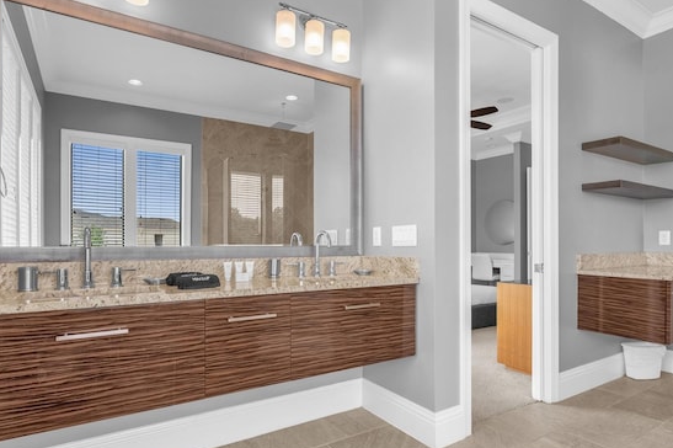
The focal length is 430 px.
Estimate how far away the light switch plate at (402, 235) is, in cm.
242.4
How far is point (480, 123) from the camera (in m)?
3.978
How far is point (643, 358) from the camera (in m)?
3.230
